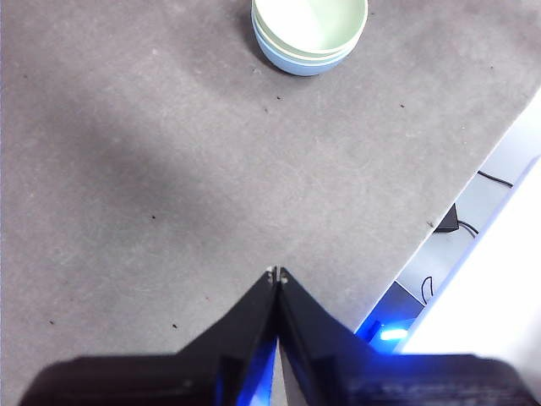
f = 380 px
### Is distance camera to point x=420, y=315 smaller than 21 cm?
No.

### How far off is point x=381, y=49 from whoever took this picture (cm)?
About 54.3 cm.

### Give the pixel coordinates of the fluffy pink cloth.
Not in frame.

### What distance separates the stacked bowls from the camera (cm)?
About 52.4 cm.

